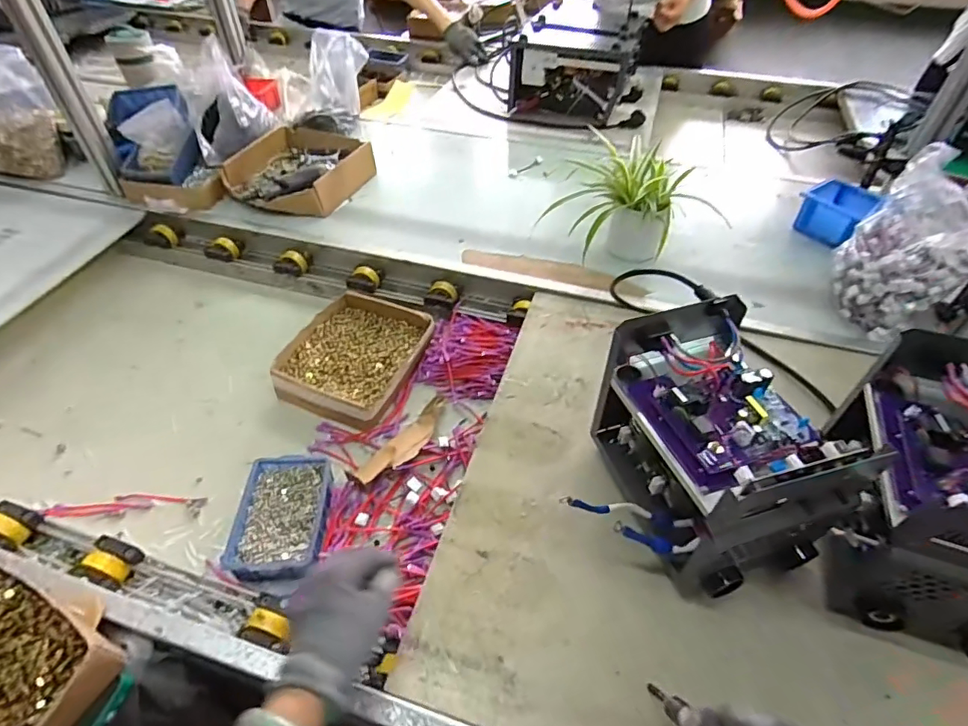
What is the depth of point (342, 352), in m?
0.81
